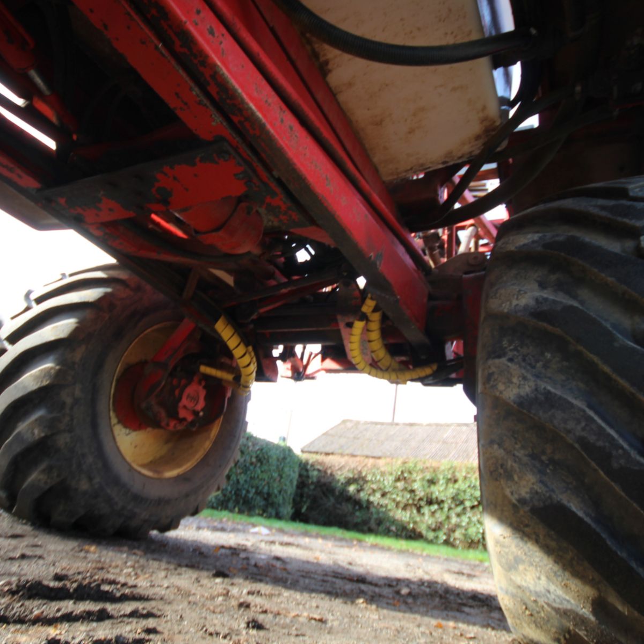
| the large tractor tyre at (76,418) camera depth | 2.6 meters |
